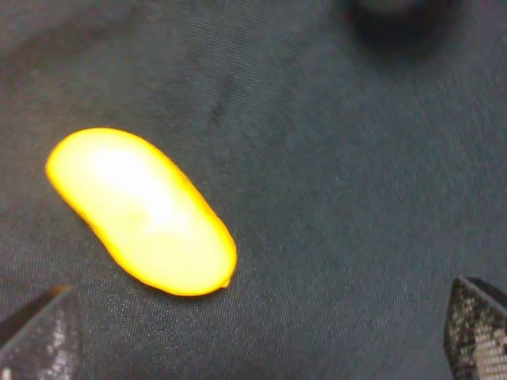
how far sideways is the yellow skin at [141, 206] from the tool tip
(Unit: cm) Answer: 5.8 cm left
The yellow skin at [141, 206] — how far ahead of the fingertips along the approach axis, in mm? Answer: approximately 134 mm
